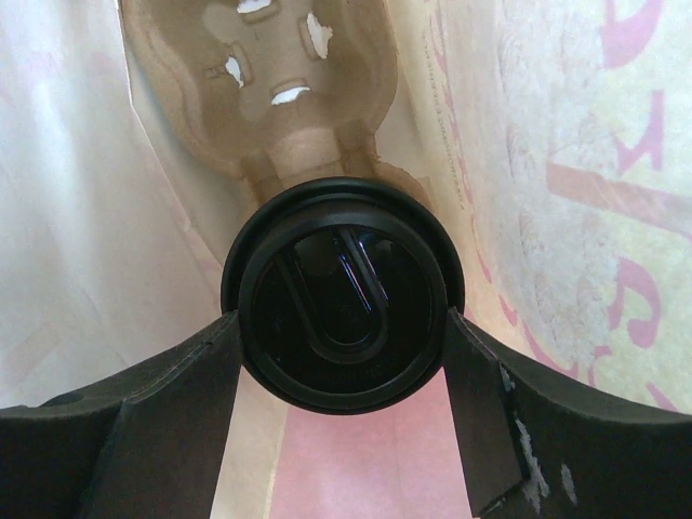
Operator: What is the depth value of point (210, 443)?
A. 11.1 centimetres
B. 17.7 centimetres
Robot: A
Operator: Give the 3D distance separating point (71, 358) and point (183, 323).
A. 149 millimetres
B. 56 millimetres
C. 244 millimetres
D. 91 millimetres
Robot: B
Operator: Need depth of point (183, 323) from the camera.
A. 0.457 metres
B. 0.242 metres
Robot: B
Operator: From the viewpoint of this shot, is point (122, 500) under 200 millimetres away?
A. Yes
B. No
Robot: A
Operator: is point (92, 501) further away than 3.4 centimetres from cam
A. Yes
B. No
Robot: A
